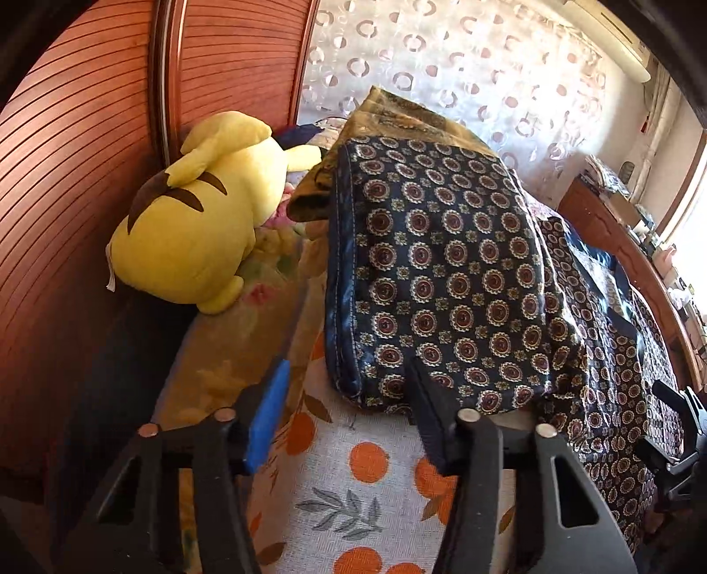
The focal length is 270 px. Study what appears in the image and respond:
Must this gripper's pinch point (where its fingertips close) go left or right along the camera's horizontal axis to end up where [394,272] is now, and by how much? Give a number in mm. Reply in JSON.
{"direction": "right", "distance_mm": 27}

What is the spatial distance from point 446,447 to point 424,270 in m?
0.106

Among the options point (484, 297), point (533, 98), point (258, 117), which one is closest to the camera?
point (484, 297)

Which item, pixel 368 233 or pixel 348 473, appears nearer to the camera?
pixel 348 473

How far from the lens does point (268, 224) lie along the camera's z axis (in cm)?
52.3

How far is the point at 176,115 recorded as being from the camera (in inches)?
14.55

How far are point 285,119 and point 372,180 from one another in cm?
104.1

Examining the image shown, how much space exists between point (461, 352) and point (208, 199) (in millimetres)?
363

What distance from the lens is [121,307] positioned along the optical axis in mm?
313

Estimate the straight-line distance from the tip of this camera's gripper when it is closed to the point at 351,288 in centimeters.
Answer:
4.3

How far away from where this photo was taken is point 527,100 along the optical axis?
1237 millimetres

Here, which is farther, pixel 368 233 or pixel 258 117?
pixel 258 117

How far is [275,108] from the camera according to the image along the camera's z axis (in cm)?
79.2

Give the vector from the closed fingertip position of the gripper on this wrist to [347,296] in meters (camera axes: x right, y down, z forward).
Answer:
(0.001, -0.035, 0.015)

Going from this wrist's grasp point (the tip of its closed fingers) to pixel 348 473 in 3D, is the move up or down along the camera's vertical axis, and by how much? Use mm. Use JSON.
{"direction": "down", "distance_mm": 41}

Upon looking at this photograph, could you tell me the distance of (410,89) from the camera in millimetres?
1461

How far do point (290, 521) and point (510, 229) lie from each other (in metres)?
0.209

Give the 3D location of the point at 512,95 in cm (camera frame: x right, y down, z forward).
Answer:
(118.8, -143.7, 126.0)

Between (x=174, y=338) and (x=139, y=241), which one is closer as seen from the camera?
(x=139, y=241)

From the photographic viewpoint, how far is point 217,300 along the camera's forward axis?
39.6 cm

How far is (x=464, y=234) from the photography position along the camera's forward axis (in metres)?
0.158

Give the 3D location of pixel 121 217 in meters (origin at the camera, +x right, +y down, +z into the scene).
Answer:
(-0.414, -0.148, 0.359)

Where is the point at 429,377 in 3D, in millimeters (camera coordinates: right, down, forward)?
(32, 31, 99)

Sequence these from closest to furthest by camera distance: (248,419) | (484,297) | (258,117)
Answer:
1. (248,419)
2. (484,297)
3. (258,117)

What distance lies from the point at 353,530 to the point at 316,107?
7.309ft

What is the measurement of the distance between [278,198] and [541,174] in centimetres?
213.5

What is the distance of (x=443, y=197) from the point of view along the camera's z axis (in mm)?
162
